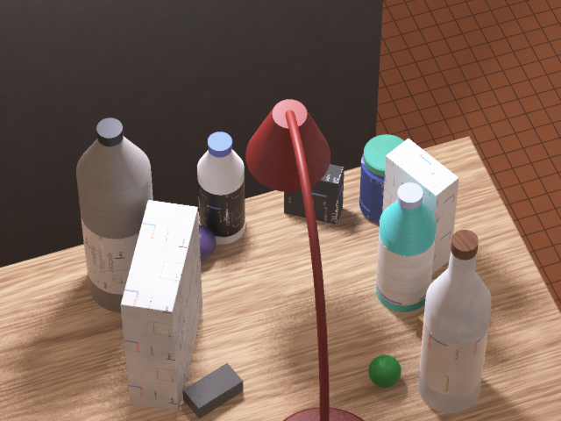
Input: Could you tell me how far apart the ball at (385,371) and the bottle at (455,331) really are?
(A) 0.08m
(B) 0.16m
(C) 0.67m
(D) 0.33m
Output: B
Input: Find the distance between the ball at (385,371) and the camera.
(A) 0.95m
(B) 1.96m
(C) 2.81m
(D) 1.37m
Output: C
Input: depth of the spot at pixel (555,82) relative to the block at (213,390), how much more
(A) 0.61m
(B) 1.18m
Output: B
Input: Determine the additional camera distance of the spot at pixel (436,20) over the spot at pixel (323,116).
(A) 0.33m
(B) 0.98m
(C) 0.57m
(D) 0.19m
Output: C
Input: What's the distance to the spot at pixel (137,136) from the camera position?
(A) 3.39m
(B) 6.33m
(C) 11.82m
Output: A
